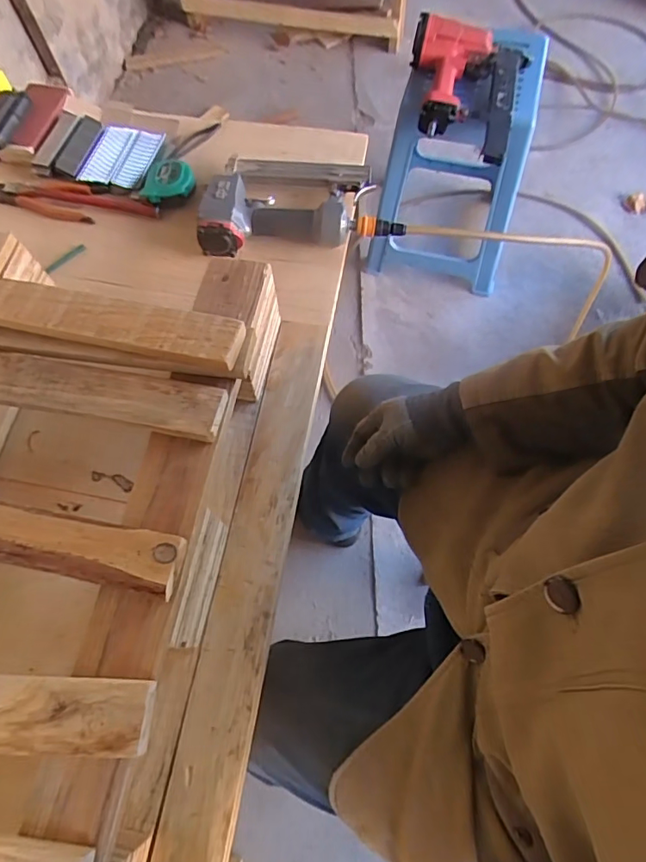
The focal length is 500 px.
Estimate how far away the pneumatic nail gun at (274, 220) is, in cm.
67.9
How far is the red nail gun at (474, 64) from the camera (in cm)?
99.7
